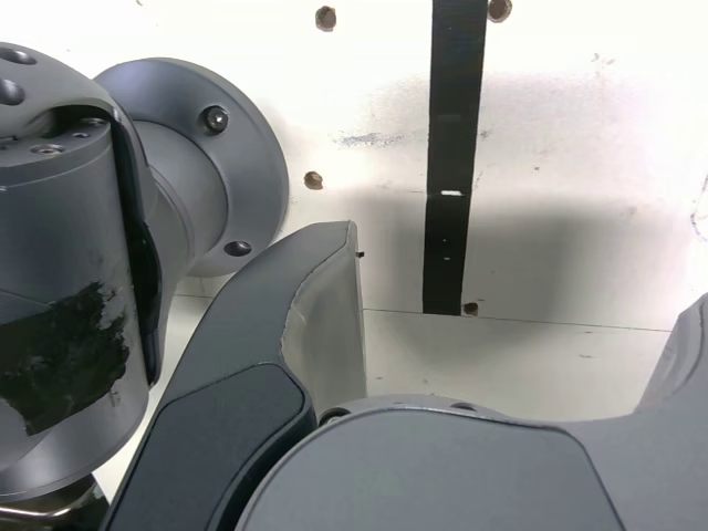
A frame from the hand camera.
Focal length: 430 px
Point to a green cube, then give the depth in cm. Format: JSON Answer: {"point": null, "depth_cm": null}
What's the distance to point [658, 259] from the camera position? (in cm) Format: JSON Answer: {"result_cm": 19.4}
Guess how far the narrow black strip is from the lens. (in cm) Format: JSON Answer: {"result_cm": 18.6}
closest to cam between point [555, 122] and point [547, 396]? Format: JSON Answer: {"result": "point [555, 122]"}
